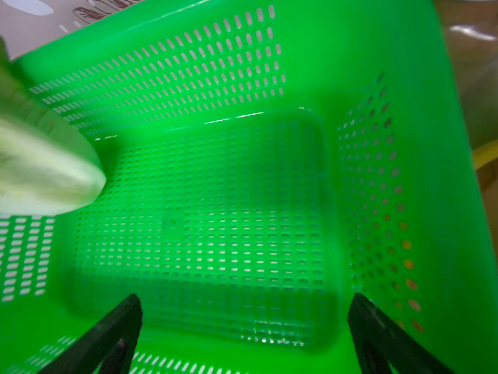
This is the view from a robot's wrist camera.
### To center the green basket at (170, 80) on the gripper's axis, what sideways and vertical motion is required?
The gripper should go 6.3 cm to the left and 8.2 cm up.

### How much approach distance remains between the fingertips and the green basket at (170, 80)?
Roughly 13.1 cm ahead of the tips.

